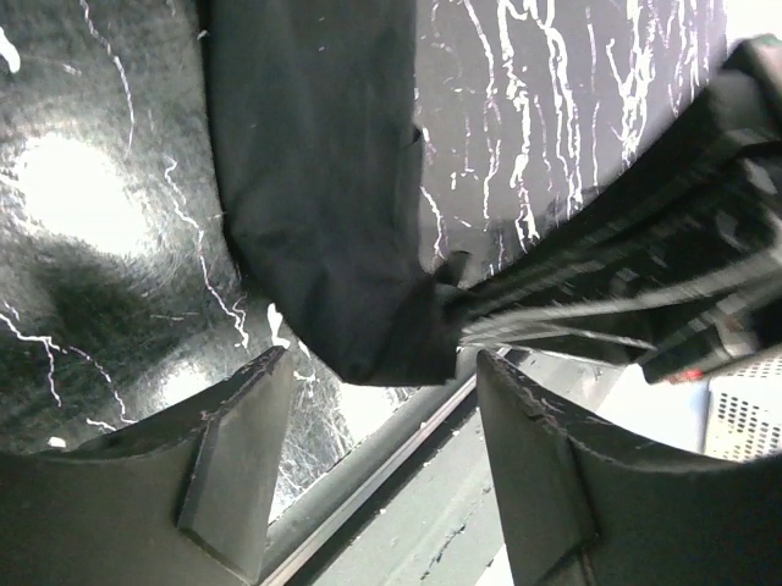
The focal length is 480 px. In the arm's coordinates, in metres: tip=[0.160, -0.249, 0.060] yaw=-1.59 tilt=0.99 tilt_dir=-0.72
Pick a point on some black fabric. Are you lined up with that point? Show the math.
Black fabric: pixel (319, 145)
Going straight down, the gripper lands at: (381, 357)
Offset right in the image ≈ 0.011 m, ignoring height (the point only appears left of the landing spot because of the viewpoint)
Offset up in the image ≈ 0.069 m
Image right, in the arm's axes = (cos(yaw), sin(yaw)) = (cos(-1.59), sin(-1.59)) = (-0.019, -1.000)
Image up, in the arm's axes = (-sin(yaw), cos(yaw)) = (1.000, -0.019)
Move = offset right × image right + offset up × image up = 0.011 × (-0.019, -1.000) + 0.069 × (1.000, -0.019) = (0.069, -0.012) m
Goal = tip + move = (0.160, -0.249) + (0.069, -0.012) = (0.229, -0.261) m
Distance to move = √(0.069² + (-0.012)²) = 0.070 m
Lined up (within 0.02 m)? 0.070 ≥ 0.02, so no
